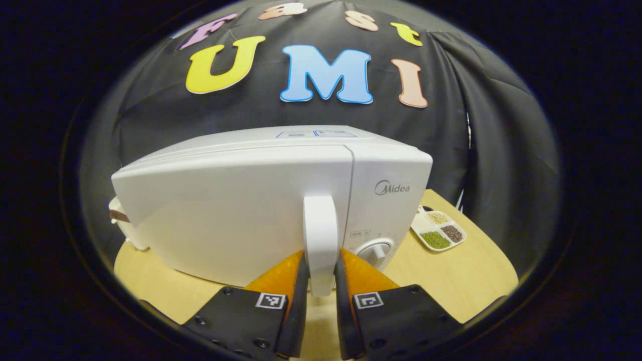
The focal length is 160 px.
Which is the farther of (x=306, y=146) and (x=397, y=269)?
(x=397, y=269)

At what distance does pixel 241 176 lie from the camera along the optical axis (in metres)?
0.101

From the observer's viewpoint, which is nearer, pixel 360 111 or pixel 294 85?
pixel 294 85

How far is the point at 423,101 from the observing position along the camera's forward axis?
58.2 cm

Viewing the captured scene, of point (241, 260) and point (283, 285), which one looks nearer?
point (283, 285)

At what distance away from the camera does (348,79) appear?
1.767 feet

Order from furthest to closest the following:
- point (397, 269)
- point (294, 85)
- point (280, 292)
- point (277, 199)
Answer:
point (294, 85), point (397, 269), point (277, 199), point (280, 292)

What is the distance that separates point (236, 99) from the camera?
48.1cm

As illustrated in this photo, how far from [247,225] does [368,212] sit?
4.05 inches

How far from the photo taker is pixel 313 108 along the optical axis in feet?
1.914

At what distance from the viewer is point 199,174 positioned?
0.097 meters

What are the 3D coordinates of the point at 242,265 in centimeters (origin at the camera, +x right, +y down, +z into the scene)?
(-9.5, 11.1, 15.1)

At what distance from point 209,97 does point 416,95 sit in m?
0.934

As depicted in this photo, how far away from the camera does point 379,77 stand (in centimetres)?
53.4

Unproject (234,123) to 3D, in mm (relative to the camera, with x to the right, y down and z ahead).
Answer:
(-340, -270, 522)

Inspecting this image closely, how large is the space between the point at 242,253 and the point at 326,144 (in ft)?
0.490

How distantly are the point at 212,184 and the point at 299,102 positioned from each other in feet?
1.933

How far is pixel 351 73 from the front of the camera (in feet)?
1.721

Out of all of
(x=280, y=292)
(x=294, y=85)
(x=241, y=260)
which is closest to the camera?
(x=280, y=292)

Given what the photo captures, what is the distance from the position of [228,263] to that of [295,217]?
0.128m

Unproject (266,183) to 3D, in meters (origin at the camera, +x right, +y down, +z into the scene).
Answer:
(-0.038, 0.000, 0.106)

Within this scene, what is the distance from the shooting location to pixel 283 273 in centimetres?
9.4

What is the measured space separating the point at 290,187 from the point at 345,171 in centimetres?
3.9
